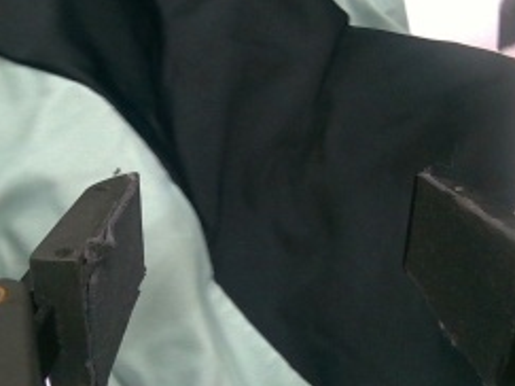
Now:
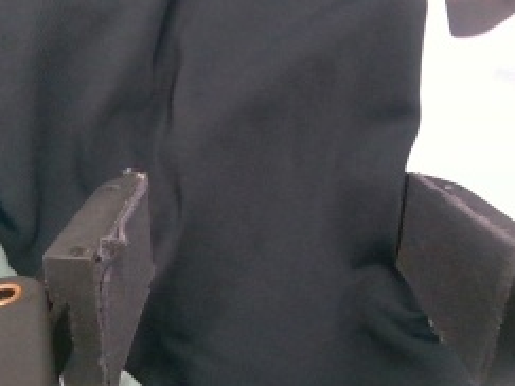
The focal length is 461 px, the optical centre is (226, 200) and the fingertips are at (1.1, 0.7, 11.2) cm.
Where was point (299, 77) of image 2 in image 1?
[431, 142]
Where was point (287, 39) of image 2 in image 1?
[421, 108]
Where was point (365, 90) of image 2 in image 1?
[485, 163]
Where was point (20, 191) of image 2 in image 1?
[208, 197]
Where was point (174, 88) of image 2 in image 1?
[325, 133]
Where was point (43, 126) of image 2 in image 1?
[225, 149]
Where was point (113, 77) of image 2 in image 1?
[280, 117]
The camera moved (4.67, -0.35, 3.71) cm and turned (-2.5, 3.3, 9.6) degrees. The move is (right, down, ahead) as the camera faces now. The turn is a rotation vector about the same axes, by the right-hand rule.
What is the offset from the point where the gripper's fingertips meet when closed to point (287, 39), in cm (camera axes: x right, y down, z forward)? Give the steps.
In image 1: (421, 108)
Lens distortion: small
Corrected for the turn = (421, 108) rotated by (2.5, -3.3, -9.6) degrees = (373, 60)
Parallax in x = 373 − 287 = 86 px
Pixels from centre = 373 − 226 = 147 px
Depth = (focal length × move right − pixels from centre × move ahead) ÷ parallax = (461 × 4.67 − 147 × 3.71) ÷ 86 = (2152.87 − 545.37) ÷ 86 = 1607.5 ÷ 86 = 18.7 cm
Right of the camera = (x − centre x) × depth ÷ focal length = (287 − 226) × 18.7 ÷ 461 = 2.5 cm
Down from the camera = (y − centre y) × depth ÷ focal length = (39 − 200) × 18.7 ÷ 461 = -6.5 cm
Offset = (right, down, depth) − fingertips = (2.5, -6.5, 18.7) − (1.1, 0.7, 11.2) = (1.4, -7.2, 7.5) cm
Between the fingers? no
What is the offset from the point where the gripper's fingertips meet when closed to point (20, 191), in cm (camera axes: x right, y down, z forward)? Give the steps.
In image 1: (208, 197)
Lens distortion: small
Corrected for the turn = (208, 197) rotated by (2.5, -3.3, -9.6) degrees = (179, 182)
Parallax in x = 179 − 20 = 159 px
Pixels from centre = 179 − 226 = -47 px
Depth = (focal length × move right − pixels from centre × move ahead) ÷ parallax = (461 × 4.67 − (-47) × 3.71) ÷ 159 = (2152.87 − (-174.37)) ÷ 159 = 2327.24 ÷ 159 = 14.6 cm
Right of the camera = (x − centre x) × depth ÷ focal length = (20 − 226) × 14.6 ÷ 461 = -6.5 cm
Down from the camera = (y − centre y) × depth ÷ focal length = (191 − 200) × 14.6 ÷ 461 = -0.3 cm
Offset = (right, down, depth) − fingertips = (-6.5, -0.3, 14.6) − (1.1, 0.7, 11.2) = (-7.6, -1.0, 3.4) cm
Between the fingers? no
